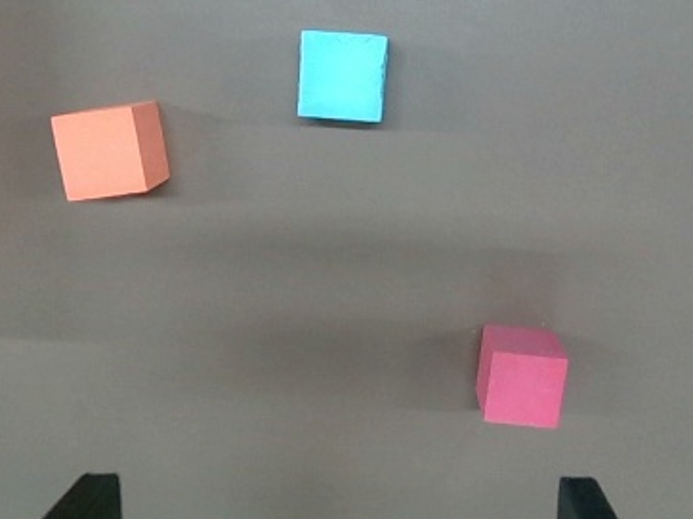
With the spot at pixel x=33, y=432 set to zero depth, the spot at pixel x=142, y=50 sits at -9.5 centimetres.
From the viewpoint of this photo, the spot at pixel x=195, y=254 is 61.5 centimetres away.
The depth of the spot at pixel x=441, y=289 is 61.1 centimetres.
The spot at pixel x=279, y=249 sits 61.0 centimetres from the camera.
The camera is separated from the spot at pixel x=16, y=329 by 64.2 centimetres.
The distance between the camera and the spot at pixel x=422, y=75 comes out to 56.6 centimetres.
